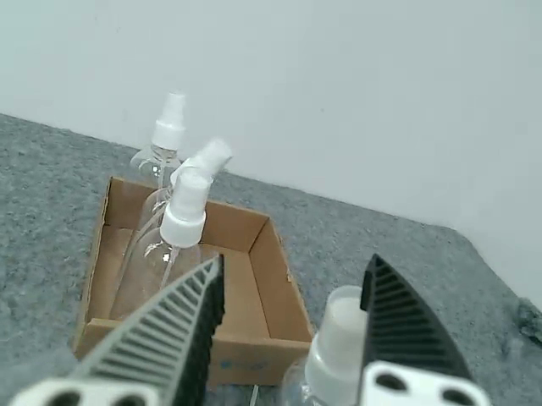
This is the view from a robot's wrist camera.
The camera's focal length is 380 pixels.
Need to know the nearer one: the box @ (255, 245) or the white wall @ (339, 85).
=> the box
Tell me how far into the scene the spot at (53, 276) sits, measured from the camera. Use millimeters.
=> approximately 324 millimeters
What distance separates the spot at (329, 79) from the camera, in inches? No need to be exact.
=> approximately 21 inches
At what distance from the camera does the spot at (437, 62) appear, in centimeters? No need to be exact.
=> approximately 56 centimeters
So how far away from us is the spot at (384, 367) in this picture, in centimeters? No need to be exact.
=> approximately 8 centimeters
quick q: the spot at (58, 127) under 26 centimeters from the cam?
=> no
